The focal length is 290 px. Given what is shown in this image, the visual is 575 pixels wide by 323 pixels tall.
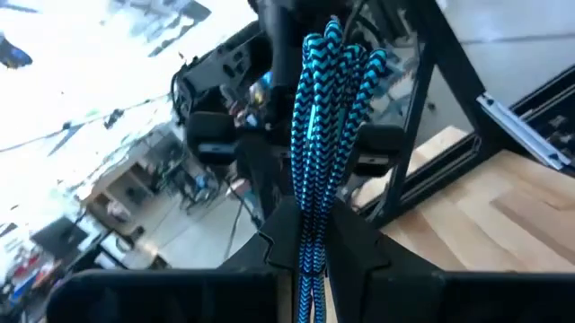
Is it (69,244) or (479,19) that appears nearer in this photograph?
(479,19)

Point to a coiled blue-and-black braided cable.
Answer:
(325, 135)

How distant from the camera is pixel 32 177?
3.470 m

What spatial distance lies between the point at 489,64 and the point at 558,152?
2565mm

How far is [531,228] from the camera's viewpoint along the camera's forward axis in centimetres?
37.2

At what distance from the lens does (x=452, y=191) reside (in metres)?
0.517

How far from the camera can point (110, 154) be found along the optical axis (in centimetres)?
386.9

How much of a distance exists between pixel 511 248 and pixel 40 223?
176.61 inches

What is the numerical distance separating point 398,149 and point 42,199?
450.4cm

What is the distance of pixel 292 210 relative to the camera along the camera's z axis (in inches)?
3.56

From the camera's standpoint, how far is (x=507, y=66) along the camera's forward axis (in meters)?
2.249

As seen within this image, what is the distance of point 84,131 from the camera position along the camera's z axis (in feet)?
12.155

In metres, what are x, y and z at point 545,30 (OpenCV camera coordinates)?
(1.965, -1.022, 2.209)

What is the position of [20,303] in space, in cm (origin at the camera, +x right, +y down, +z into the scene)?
(-277.0, 143.9, 297.0)

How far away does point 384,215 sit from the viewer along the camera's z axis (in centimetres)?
56.0

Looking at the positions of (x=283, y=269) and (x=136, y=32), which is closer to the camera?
(x=283, y=269)

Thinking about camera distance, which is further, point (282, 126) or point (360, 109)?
point (282, 126)

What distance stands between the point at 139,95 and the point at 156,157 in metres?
0.860
